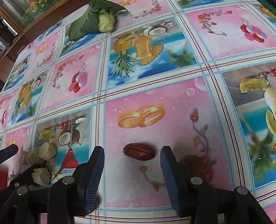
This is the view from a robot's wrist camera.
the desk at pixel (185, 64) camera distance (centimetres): 18.4
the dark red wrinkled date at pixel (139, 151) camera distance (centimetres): 14.4
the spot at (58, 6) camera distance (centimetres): 87.6
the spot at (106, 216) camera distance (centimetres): 13.4
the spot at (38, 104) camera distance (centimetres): 26.8
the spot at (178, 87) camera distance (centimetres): 17.2
